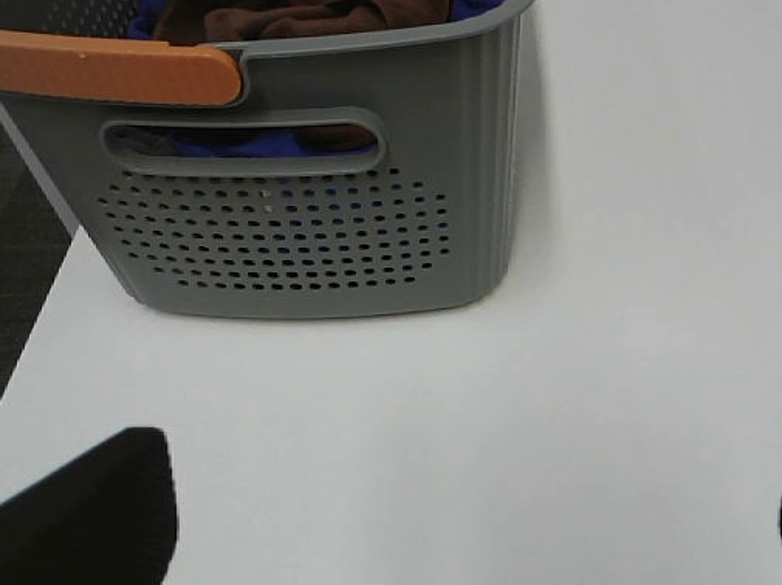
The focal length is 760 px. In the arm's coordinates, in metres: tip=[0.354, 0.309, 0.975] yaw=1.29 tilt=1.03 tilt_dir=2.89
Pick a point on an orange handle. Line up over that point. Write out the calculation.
Orange handle: at (110, 67)
Where the gripper would land: below the picture
Error right in the picture: about -0.142 m
Error up in the picture: about 0.195 m
Picture right, in the arm's axes = (cos(yaw), sin(yaw)) = (cos(1.29), sin(1.29)) = (0.277, 0.961)
Picture up, in the arm's axes = (-sin(yaw), cos(yaw)) = (-0.961, 0.277)
Move = error right * picture right + error up * picture up = -0.142 * (0.277, 0.961) + 0.195 * (-0.961, 0.277) = (-0.227, -0.082) m
New position = tip + move = (0.354, 0.309) + (-0.227, -0.082) = (0.127, 0.227) m
Distance to move = sqrt((-0.227)^2 + (-0.082)^2) = 0.241 m
Lined up to begin with (within 0.02 m)? 0.241 >= 0.02, so no
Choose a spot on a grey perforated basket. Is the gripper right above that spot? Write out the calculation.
Grey perforated basket: at (321, 236)
Where the gripper would land: below the picture
Error right in the picture: about -0.085 m
Error up in the picture: about 0.211 m
Picture right, in the arm's axes = (cos(yaw), sin(yaw)) = (cos(1.29), sin(1.29)) = (0.277, 0.961)
Picture up, in the arm's axes = (-sin(yaw), cos(yaw)) = (-0.961, 0.277)
Move = error right * picture right + error up * picture up = -0.085 * (0.277, 0.961) + 0.211 * (-0.961, 0.277) = (-0.226, -0.023) m
New position = tip + move = (0.354, 0.309) + (-0.226, -0.023) = (0.128, 0.286) m
Distance to move = sqrt((-0.226)^2 + (-0.023)^2) = 0.227 m
Lined up (within 0.02 m)? 0.227 >= 0.02, so no
